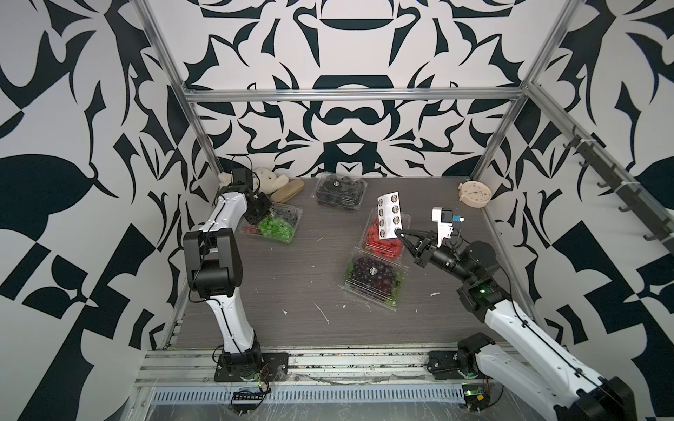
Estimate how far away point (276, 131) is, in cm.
108.0
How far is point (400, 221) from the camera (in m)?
0.685
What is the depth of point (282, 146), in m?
1.137
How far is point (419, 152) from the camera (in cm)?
117.5
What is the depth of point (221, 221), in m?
0.574
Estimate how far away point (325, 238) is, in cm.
102.7
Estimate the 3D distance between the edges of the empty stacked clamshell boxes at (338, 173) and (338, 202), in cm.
14.1
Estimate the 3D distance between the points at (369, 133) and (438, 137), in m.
0.290
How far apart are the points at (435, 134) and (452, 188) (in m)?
0.262
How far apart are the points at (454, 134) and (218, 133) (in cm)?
96.7
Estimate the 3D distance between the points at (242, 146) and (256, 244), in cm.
43.0
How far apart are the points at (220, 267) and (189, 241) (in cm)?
7.9
